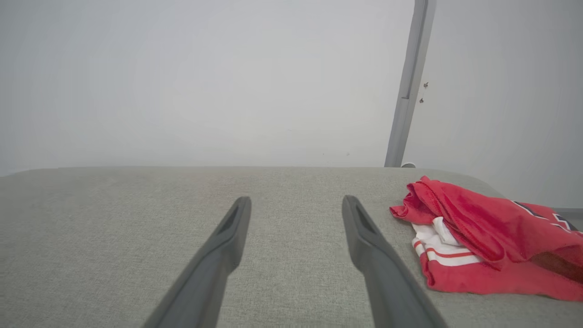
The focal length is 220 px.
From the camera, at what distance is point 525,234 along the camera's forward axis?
8.74 inches

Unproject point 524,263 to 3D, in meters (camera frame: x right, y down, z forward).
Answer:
(0.251, 0.107, 0.228)

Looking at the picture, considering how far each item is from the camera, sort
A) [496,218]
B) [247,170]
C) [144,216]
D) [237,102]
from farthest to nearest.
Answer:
[237,102] → [247,170] → [144,216] → [496,218]

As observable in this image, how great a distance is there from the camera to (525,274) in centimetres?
21.7

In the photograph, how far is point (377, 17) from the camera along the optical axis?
0.47m

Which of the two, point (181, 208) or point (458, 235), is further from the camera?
point (181, 208)

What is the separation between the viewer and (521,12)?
483 millimetres

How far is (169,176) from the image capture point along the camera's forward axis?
0.42 meters

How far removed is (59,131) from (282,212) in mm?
720

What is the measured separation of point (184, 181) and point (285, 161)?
11.50 inches

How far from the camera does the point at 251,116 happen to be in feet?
1.90

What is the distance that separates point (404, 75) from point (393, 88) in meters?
0.04

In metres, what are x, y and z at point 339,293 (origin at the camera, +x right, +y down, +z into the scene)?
(0.047, 0.125, 0.215)

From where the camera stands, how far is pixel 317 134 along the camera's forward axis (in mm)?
593

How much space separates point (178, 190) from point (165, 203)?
37mm

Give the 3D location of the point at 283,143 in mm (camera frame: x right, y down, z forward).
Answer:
(-19, -54, 607)

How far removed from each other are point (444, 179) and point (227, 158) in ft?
1.68

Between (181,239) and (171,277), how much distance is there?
2.01 inches

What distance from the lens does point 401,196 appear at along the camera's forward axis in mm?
347

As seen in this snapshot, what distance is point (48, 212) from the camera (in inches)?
13.44

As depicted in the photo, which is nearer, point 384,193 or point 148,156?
point 384,193

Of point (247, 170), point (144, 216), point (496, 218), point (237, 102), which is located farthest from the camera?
point (237, 102)

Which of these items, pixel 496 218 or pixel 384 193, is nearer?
pixel 496 218
